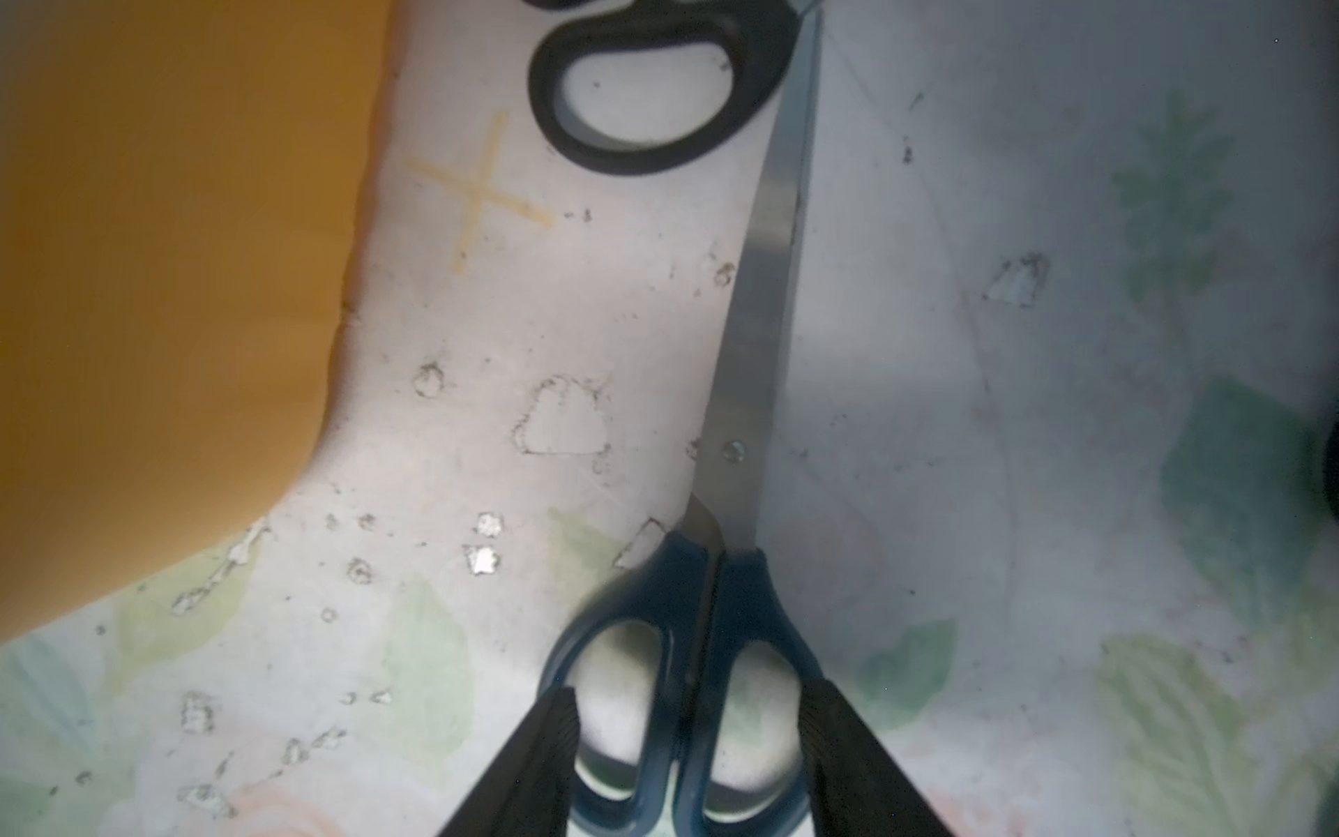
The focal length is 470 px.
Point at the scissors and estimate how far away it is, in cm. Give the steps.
Position in the image: (750, 27)
Edges: (528, 87), (775, 87)
Apparent span = 775 - 528 = 247 px
Actual span: about 5.0 cm
Distance from the camera = focal length * actual span / apparent span = 470 * 5.0 / 247 = 9.5 cm
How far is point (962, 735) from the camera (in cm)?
11.2
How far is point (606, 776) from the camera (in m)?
0.115
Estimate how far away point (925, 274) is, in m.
0.097
